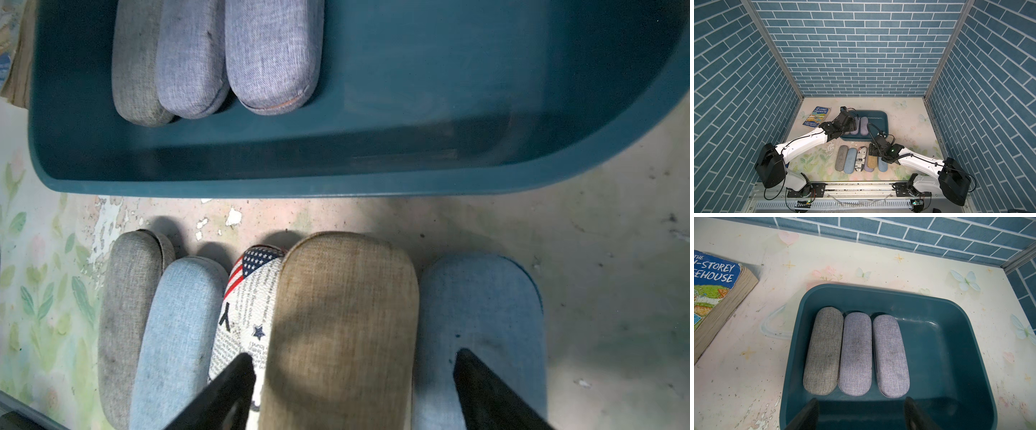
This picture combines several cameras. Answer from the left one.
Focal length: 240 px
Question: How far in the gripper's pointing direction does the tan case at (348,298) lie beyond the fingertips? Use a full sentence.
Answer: The along-axis distance from the fingertips to the tan case at (348,298) works out to 10 mm.

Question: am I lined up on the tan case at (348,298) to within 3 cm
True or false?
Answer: true

